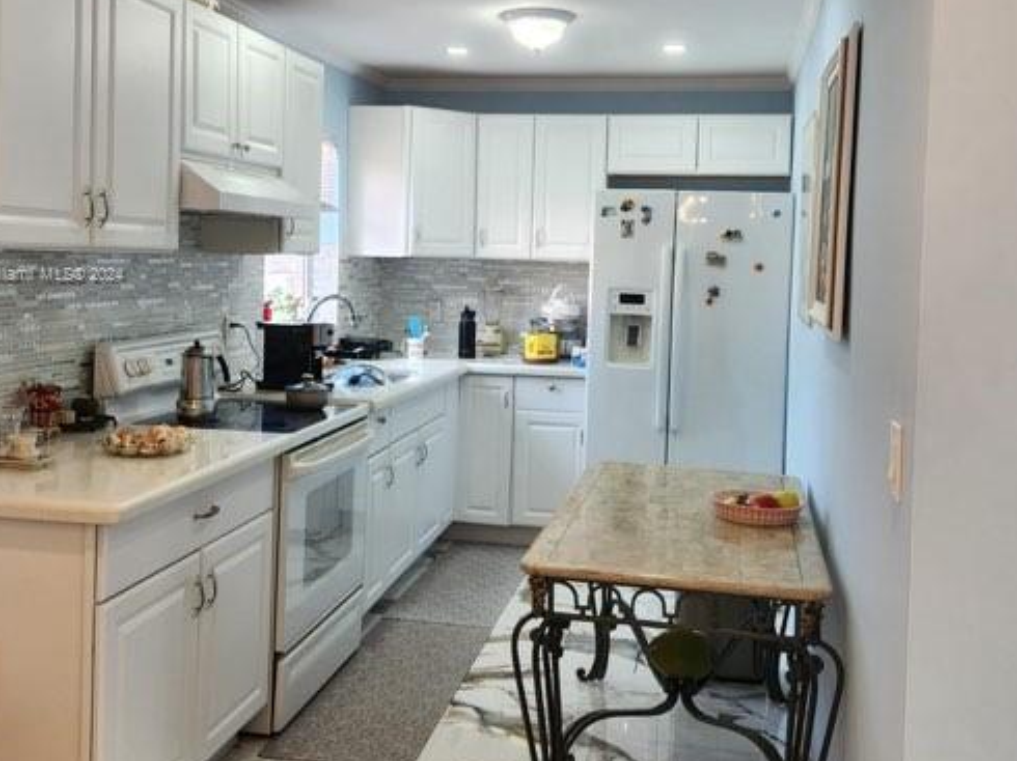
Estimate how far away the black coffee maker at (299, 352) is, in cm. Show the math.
Opposite edges: (260, 338), (332, 338)
Actual size ≈ 27.6 cm
Apparent size = 332 − 260 = 72 px
Focal length ≈ 1080 px
Depth = focal length × actual size ÷ apparent size = 1080 × 27.6 ÷ 72 = 414.0 cm
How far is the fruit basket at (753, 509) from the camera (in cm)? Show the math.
Opposite edges: (715, 509), (801, 509)
Actual size ≈ 22.9 cm
Apparent size = 801 − 715 = 86 px
Depth = focal length × actual size ÷ apparent size = 1080 × 22.9 ÷ 86 = 287.6 cm
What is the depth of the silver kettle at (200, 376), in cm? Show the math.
Opposite edges: (199, 340), (192, 422)
Actual size ≈ 26.9 cm
Apparent size = √((199 − 192)² + (422 − 340)²) = 82 px
Depth = focal length × actual size ÷ apparent size = 1080 × 26.9 ÷ 82 = 354.3 cm
